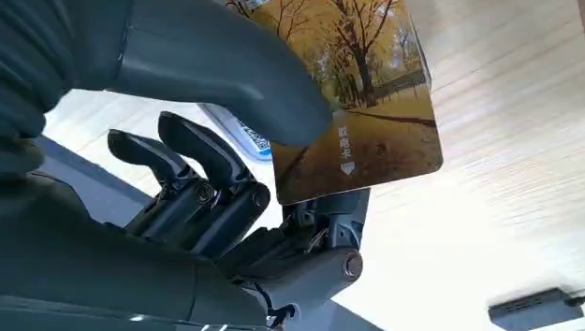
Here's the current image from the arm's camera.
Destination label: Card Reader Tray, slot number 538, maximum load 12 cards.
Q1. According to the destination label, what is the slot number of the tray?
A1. The slot number of the tray is 538.

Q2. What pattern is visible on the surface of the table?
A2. The table surface displays a pale wood-grain pattern.

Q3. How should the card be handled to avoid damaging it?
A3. It should be gripped gently and kept flat so that it does not bend or become scratched.

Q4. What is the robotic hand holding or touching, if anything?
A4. A card with an autumn scene

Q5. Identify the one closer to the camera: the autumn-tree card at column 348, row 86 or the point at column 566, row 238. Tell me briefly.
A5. The autumn-tree card at column 348, row 86 is in front.

